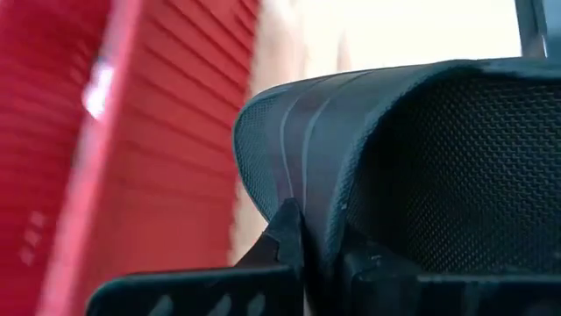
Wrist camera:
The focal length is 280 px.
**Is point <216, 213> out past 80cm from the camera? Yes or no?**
no

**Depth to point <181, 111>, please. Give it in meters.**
0.288m

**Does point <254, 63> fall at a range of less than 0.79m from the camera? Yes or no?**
yes

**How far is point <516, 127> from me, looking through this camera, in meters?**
0.097m

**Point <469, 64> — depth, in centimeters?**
7.9cm

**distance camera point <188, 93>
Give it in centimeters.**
29.8cm

